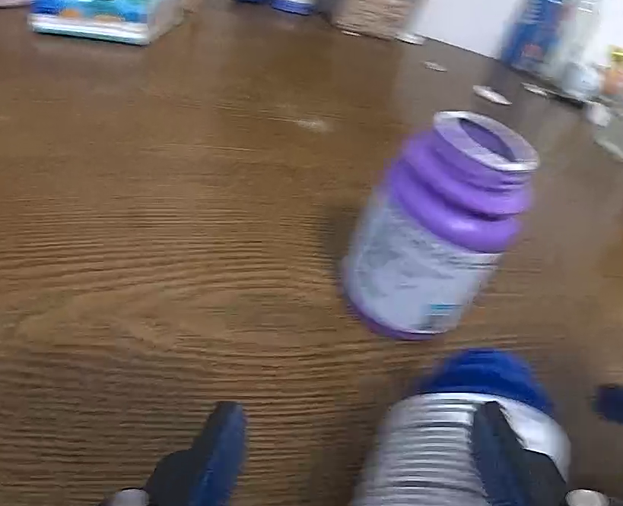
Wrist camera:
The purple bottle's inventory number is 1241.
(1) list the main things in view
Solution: Purple bottle, white ribbed object with blue top, gripper fingers, wooden table, assorted items in the background
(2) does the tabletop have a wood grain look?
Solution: Yes, brown wood grain
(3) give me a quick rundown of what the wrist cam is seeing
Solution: A brown wood-grain tabletop with an open purple bottle with a pale label standing on it. A blurry white ribbed object with a blue top is at the bottom, near the dark gripper fingers. Several other items are partly in view along the far side of the table.
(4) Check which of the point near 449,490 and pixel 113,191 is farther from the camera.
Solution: Pixel 113,191
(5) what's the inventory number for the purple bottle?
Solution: 1241
